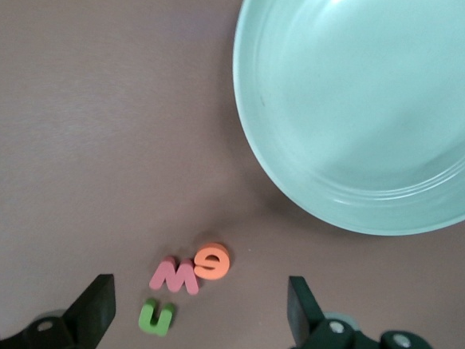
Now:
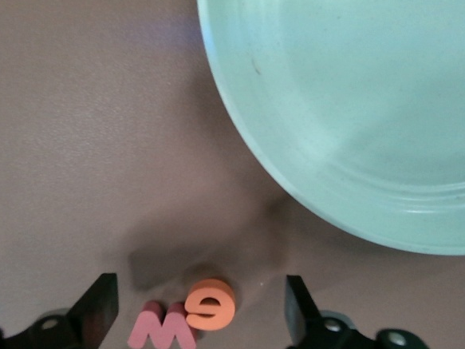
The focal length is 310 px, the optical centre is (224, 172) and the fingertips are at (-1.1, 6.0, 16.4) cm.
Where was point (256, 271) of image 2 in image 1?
[247, 241]
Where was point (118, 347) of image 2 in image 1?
[139, 288]
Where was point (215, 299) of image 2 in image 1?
[216, 257]
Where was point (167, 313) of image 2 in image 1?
[180, 264]
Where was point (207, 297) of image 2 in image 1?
[211, 255]
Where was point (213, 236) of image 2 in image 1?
[219, 213]
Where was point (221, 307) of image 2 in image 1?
[220, 263]
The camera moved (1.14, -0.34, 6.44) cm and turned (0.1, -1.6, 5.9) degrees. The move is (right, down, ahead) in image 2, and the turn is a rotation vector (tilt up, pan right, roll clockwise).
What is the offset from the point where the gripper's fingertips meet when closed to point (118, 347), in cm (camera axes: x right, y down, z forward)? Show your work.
Same point in image 1: (139, 288)
Lens distortion: small
Corrected for the turn = (139, 288) rotated by (-0.1, 1.6, -5.9) degrees = (160, 295)
Disparity in y = 295 - 347 = -52 px
Pixels from centre = 295 - 172 = 123 px
Depth = (focal length * move down - pixels from centre * move ahead) / disparity = (310 * (-0.34) - 123 * 6.44) / (-52) = (-105.4 - 792.12) / (-52) = -897.52 / (-52) = 17.3 cm
Right of the camera ≈ -6.0 cm
Down from the camera ≈ 9.9 cm
Offset = (right, down, depth) - fingertips = (-6.0, 9.9, 17.3) - (-1.1, 6.0, 16.4) = (-4.9, 3.9, 0.9) cm
Between the fingers? no
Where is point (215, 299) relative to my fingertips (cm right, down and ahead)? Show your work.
Same point in image 1: (216, 257)
Lens distortion: small
Corrected for the turn = (216, 257) rotated by (-0.1, 1.6, -5.9) degrees = (233, 258)
Disparity in y = 258 - 299 = -41 px
Pixels from centre = 258 - 172 = 86 px
Depth = (focal length * move down - pixels from centre * move ahead) / disparity = (310 * (-0.34) - 86 * 6.44) / (-41) = (-105.4 - 553.84) / (-41) = -659.24 / (-41) = 16.1 cm
Right of the camera = (x - centre x) * depth / focal length = (215 - 224) * 16.1 / 310 = -0.5 cm
Down from the camera = (y - centre y) * depth / focal length = (299 - 172) * 16.1 / 310 = 6.6 cm
Offset = (right, down, depth) - fingertips = (-0.5, 6.6, 16.1) - (-1.1, 6.0, 16.4) = (0.6, 0.6, -0.3) cm
Between the fingers? yes
